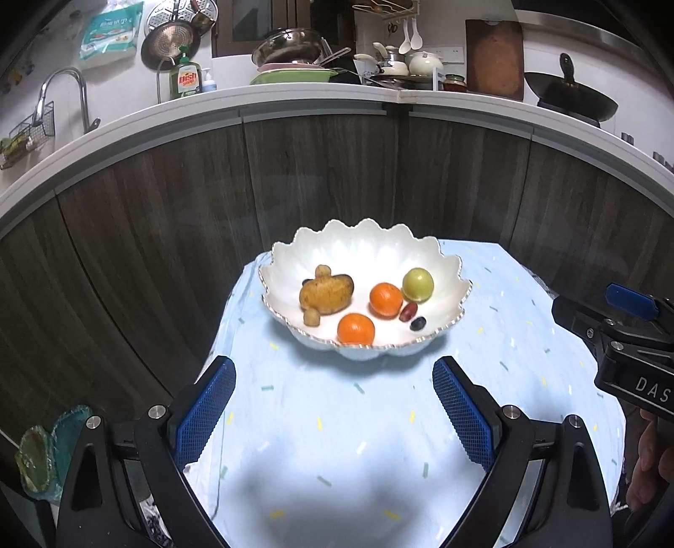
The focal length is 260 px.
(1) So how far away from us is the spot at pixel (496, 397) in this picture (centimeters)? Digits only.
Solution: 23.9
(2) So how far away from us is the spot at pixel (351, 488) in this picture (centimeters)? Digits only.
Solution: 18.0
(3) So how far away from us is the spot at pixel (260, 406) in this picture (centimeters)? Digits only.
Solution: 25.1
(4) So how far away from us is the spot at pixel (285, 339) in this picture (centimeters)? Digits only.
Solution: 32.7
